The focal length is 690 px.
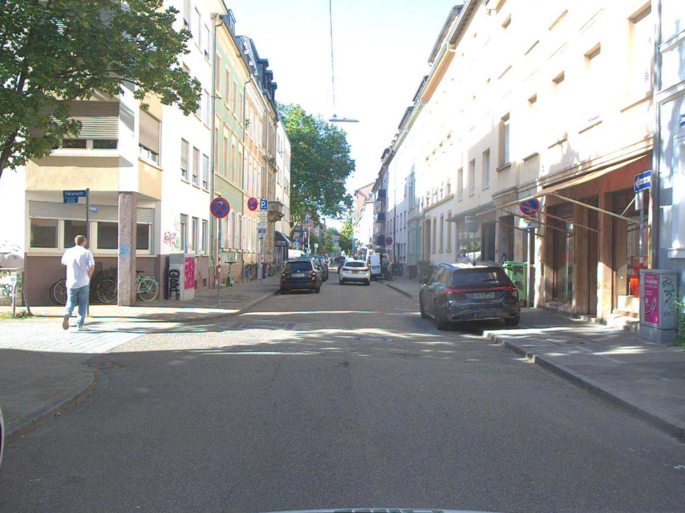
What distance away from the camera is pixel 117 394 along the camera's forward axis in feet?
25.2

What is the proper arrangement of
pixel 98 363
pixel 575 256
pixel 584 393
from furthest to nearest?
pixel 575 256 > pixel 98 363 > pixel 584 393

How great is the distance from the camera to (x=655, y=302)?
40.0 ft

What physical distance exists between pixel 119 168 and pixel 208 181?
1110cm

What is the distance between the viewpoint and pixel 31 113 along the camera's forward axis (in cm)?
1492

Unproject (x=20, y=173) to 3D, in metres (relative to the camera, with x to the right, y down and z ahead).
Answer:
(-8.94, -2.19, 19.33)

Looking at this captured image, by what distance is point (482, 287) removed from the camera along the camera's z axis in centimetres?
1490

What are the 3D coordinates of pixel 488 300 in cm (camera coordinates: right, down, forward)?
(313, 90, 1479)

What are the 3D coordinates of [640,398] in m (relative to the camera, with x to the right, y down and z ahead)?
(3.22, 1.47, 7.44)

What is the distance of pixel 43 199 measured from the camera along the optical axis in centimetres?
1979

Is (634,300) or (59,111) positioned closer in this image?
(634,300)

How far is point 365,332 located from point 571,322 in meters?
4.79

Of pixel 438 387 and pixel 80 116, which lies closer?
pixel 438 387

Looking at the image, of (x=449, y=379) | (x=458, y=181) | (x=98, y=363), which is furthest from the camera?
(x=458, y=181)

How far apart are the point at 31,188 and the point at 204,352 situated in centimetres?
1113

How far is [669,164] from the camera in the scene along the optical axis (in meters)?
12.5

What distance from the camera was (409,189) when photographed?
58543 mm

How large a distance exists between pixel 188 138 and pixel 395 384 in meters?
19.7

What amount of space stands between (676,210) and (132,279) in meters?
13.9

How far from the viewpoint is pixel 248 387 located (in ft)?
26.6

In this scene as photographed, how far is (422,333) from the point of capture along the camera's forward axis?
1425 centimetres

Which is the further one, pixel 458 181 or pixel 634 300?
pixel 458 181

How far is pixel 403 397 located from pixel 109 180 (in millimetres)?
14252
